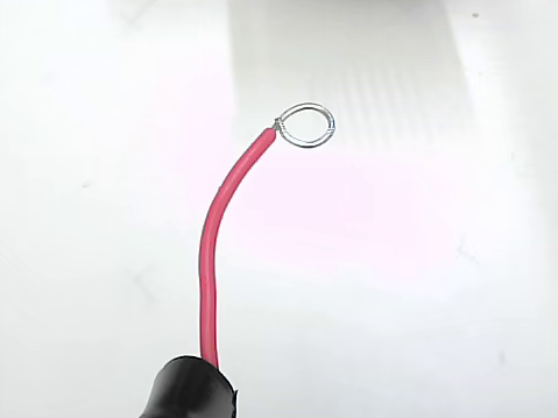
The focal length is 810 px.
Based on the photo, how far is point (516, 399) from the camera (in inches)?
9.62

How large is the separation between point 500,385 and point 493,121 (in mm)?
102

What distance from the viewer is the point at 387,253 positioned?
0.271 m

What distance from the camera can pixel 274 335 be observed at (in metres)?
0.259

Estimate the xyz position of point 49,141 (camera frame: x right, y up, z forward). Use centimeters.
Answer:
(-8.8, 2.6, 29.7)

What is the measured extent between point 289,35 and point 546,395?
17.1 cm

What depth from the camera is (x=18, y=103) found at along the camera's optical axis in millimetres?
306

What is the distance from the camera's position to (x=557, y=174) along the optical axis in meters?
0.282

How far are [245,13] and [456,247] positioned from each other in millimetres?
130

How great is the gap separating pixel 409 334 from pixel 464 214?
0.160 ft

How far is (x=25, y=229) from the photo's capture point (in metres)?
0.280

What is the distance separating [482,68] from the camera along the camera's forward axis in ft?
1.002

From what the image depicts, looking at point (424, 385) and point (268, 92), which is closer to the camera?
point (424, 385)

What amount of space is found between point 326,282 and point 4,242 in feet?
0.384

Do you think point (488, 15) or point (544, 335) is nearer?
point (544, 335)

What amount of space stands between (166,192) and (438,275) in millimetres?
99

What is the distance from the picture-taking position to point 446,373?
25.0 cm

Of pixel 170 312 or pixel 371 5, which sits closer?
pixel 170 312

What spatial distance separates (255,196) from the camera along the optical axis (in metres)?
0.283

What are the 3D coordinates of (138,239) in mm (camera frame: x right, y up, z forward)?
(-49, -10, 276)

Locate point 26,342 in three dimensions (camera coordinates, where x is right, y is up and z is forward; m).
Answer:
(-0.086, -0.046, 0.259)
